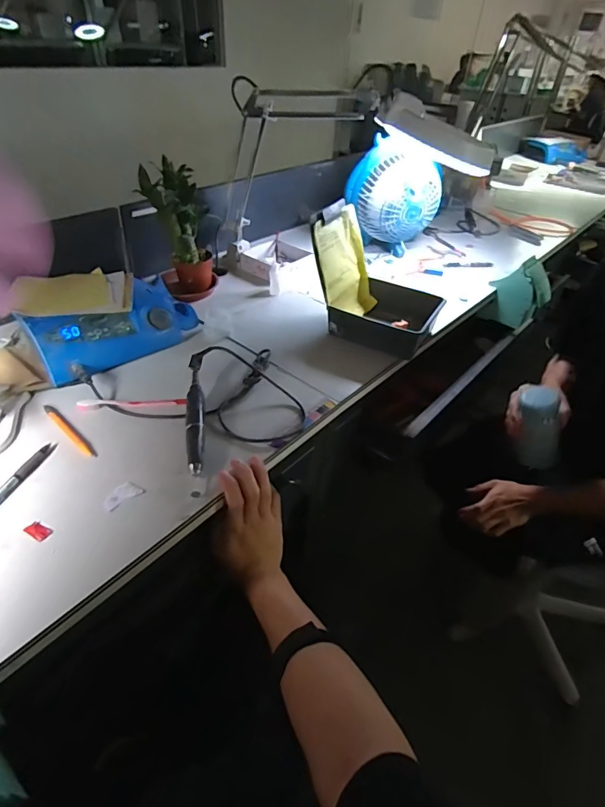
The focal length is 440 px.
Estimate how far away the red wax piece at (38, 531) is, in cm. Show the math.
Edge pixels: (26, 526), (48, 537)
True size: about 2.7 cm
Apparent size = sqrt((48 - 26)^2 + (537 - 526)^2) = 25 px
Depth = focal length * true size / apparent size = 440 * 2.7 / 25 = 47.5 cm
